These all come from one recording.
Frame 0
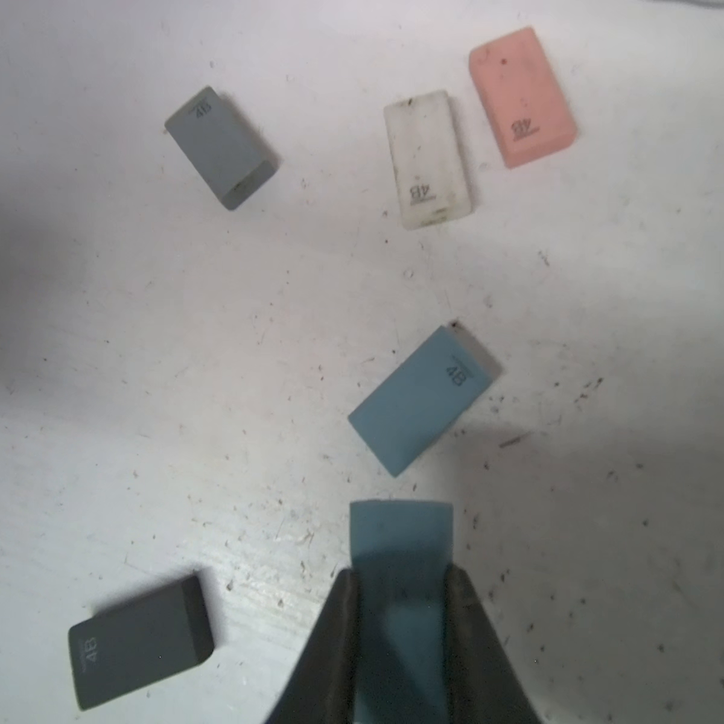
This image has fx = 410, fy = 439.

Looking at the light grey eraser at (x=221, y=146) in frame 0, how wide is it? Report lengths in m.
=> 0.027 metres.
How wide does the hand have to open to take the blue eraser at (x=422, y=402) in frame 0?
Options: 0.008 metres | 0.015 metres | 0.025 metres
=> 0.025 metres
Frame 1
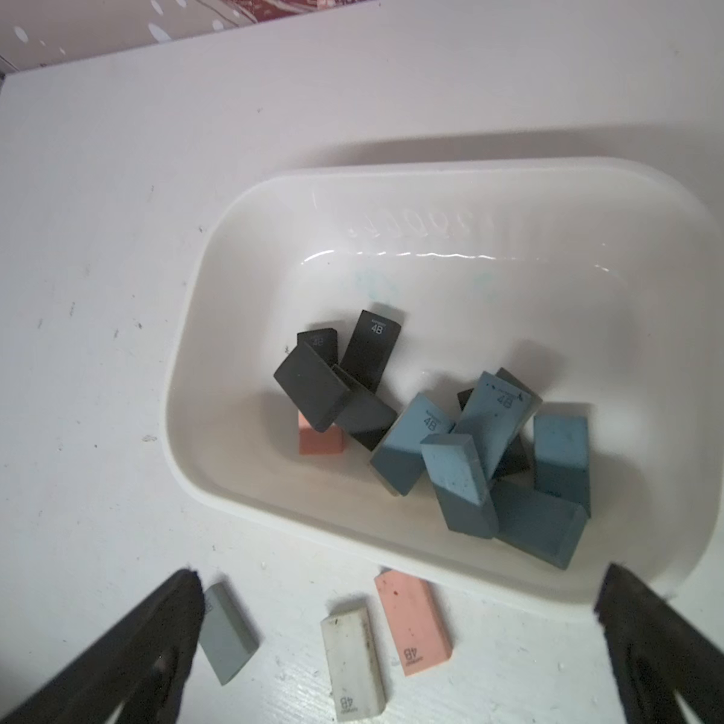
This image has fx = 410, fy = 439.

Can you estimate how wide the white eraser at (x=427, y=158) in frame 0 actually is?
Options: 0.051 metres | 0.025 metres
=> 0.025 metres
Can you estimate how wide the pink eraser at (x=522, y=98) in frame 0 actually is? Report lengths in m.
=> 0.027 metres.
